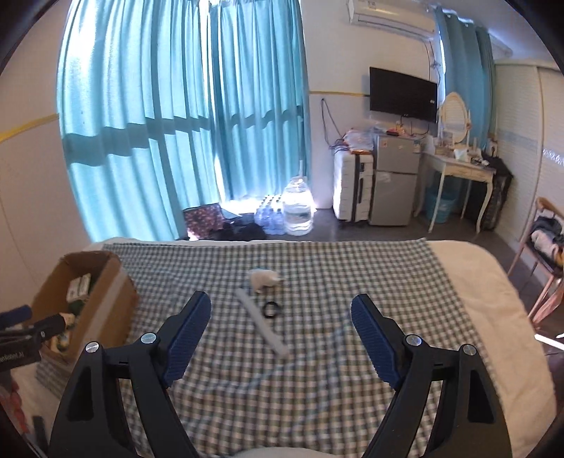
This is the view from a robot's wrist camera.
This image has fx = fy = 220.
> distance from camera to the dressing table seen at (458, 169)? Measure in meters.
Roughly 1.31 m from the viewpoint.
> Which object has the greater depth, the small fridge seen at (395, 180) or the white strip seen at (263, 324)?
The small fridge is the more distant one.
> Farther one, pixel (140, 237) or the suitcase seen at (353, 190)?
The suitcase seen at (353, 190) is farther.
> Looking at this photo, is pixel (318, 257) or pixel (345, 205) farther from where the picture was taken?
I'd go with pixel (345, 205).
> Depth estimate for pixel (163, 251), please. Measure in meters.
Pixel (163, 251) sits about 0.57 m away.
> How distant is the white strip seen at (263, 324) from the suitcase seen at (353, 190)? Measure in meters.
1.46 m or so.
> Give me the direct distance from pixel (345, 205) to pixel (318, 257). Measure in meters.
Estimated: 1.28 m.
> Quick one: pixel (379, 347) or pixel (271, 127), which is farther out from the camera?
The farther one is pixel (271, 127).
